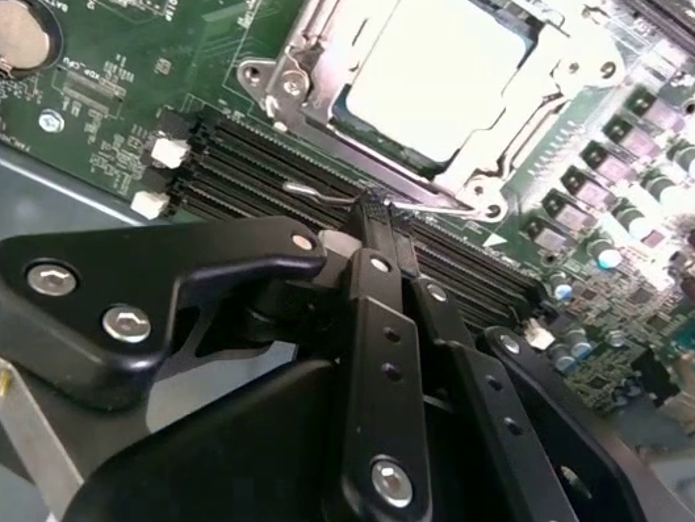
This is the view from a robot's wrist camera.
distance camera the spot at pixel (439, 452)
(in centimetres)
8.2cm
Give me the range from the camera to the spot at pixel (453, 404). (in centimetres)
9.1cm
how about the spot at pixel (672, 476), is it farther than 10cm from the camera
Yep
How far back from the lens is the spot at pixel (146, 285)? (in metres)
0.079m
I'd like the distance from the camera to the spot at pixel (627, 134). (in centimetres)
16.6cm
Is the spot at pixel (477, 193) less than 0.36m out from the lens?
Yep
